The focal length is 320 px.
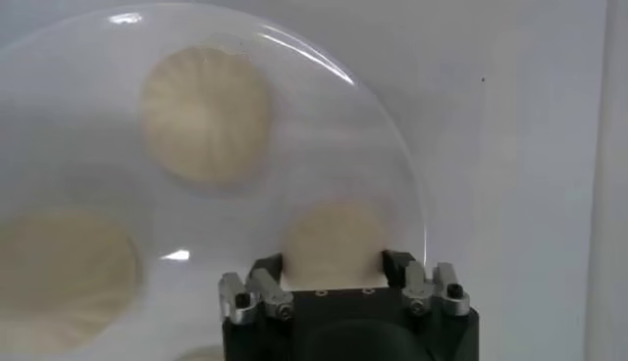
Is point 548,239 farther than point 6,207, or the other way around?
point 548,239

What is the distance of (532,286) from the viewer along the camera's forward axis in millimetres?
304

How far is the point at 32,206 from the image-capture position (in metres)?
0.187

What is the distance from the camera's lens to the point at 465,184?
283 mm

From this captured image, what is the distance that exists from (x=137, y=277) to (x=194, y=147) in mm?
90

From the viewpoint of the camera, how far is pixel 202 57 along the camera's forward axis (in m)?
0.206

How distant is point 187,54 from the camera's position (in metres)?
0.203

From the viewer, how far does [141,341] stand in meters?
0.207

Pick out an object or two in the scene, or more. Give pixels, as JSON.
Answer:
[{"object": "bun", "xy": [334, 240]}]

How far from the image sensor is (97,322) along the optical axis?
0.642 ft

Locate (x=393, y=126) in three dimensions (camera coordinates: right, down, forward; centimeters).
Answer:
(5.9, -4.6, 24.5)

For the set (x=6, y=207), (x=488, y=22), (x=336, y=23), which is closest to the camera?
(x=6, y=207)

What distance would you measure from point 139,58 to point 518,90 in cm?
31.6

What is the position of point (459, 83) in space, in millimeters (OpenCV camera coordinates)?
(125, -90, 282)

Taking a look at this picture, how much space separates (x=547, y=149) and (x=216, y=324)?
33.2 cm

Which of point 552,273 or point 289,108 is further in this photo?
point 552,273

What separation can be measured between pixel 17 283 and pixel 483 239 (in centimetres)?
33.6

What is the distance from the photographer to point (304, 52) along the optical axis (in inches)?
8.71
